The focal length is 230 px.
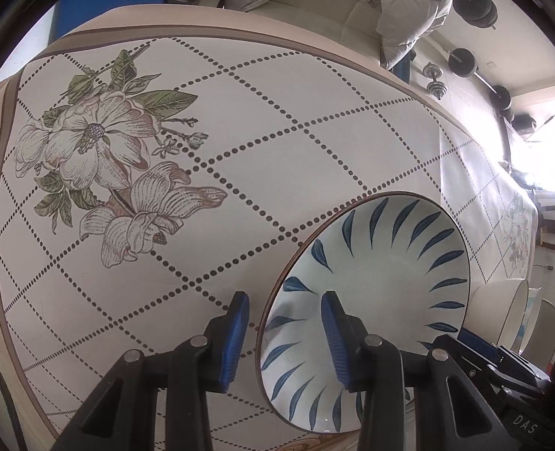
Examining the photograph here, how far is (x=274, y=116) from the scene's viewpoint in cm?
12.9

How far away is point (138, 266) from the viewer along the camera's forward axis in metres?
0.114

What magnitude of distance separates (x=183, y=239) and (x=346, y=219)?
0.090 m

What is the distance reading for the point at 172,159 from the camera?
0.117 m

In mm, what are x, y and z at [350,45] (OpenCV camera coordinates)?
(197, -508, 473)

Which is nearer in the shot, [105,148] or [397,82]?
[105,148]

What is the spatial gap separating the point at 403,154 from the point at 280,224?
0.363 ft

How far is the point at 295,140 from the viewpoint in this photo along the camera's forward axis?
0.132 meters

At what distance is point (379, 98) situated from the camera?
146mm

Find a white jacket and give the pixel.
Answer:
(406, 15)

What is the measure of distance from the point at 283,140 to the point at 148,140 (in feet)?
0.267

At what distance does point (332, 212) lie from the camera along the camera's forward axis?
13.9 cm

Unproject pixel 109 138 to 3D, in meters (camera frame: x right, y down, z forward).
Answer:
(-0.103, -0.055, 0.107)

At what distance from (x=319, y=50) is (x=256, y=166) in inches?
4.38

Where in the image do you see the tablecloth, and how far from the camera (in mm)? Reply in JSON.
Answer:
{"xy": [282, 131], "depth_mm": 131}

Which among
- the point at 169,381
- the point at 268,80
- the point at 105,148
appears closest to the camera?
the point at 169,381

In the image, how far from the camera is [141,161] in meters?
0.113

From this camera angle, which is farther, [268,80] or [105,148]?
[268,80]

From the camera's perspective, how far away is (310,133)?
0.135 m
